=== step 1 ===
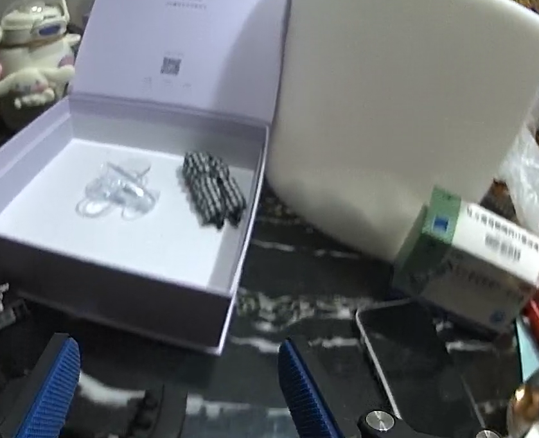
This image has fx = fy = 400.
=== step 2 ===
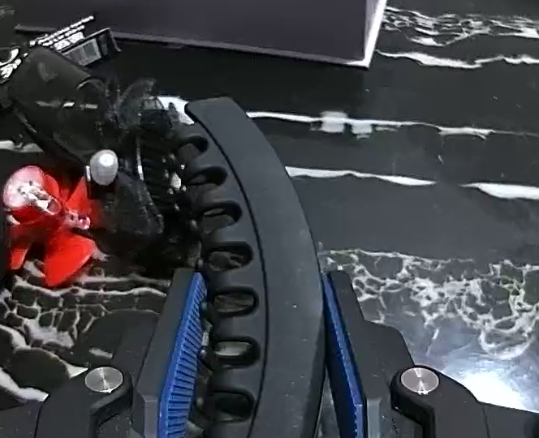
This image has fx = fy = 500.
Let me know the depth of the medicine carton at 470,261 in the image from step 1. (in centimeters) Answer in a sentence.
The distance between the lens and the medicine carton at 470,261 in the image from step 1 is 27.4 centimeters.
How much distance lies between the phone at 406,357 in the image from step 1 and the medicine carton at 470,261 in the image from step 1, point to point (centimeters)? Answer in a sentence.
The segment joining the phone at 406,357 in the image from step 1 and the medicine carton at 470,261 in the image from step 1 has a length of 8.6 centimeters.
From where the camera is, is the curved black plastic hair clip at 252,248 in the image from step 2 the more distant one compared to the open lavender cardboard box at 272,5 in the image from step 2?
no
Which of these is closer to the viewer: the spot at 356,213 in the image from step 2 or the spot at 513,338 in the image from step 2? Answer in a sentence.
In the comparison between the spot at 356,213 in the image from step 2 and the spot at 513,338 in the image from step 2, the closer to the camera is the spot at 513,338 in the image from step 2.
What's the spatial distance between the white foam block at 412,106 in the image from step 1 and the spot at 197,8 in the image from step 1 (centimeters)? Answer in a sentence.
The white foam block at 412,106 in the image from step 1 and the spot at 197,8 in the image from step 1 are 25.2 centimeters apart.
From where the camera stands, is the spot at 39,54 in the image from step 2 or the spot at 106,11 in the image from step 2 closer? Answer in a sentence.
In the depth comparison of the spot at 39,54 in the image from step 2 and the spot at 106,11 in the image from step 2, the closer one is the spot at 39,54 in the image from step 2.
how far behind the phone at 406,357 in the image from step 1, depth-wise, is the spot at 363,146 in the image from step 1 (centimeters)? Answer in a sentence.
The depth gap between the phone at 406,357 in the image from step 1 and the farther spot at 363,146 in the image from step 1 is 5.5 centimeters.
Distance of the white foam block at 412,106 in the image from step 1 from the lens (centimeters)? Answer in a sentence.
From where the picture was taken, the white foam block at 412,106 in the image from step 1 is about 27.9 centimeters away.
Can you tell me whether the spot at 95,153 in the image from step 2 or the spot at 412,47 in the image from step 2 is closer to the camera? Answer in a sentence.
Between the spot at 95,153 in the image from step 2 and the spot at 412,47 in the image from step 2, the one more in the foreground is the spot at 95,153 in the image from step 2.
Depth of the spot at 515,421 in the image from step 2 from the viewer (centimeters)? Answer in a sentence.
The range from the camera to the spot at 515,421 in the image from step 2 is 7.3 centimeters.
